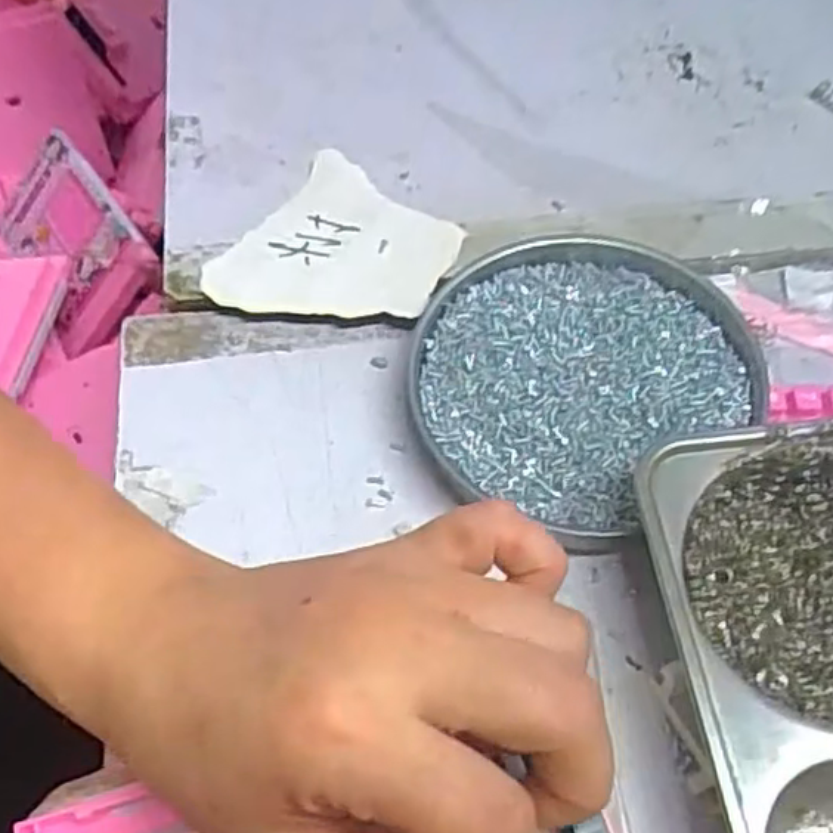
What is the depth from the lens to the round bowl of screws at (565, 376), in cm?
36.8
